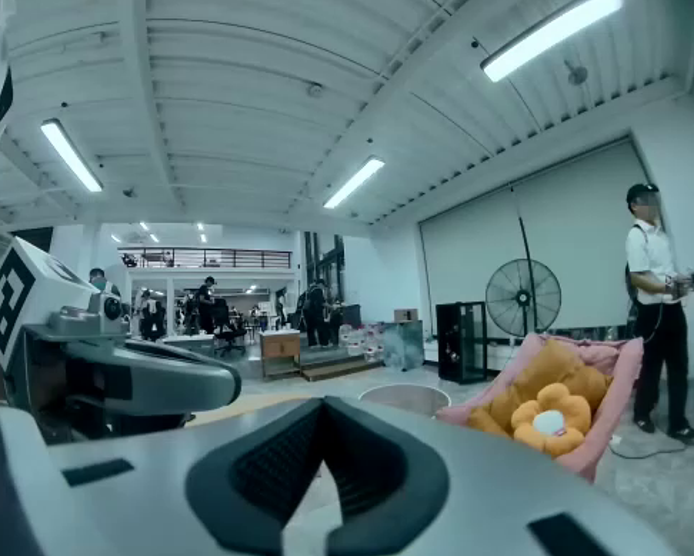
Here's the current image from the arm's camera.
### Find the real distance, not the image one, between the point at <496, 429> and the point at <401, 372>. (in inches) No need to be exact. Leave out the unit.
110

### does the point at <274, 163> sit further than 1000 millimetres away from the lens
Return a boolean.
true

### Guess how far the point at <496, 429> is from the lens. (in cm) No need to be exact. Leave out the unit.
62

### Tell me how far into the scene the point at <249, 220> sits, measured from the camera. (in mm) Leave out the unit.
3404

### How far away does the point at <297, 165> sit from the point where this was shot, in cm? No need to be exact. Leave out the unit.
251

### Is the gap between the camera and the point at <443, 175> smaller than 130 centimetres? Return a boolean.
false

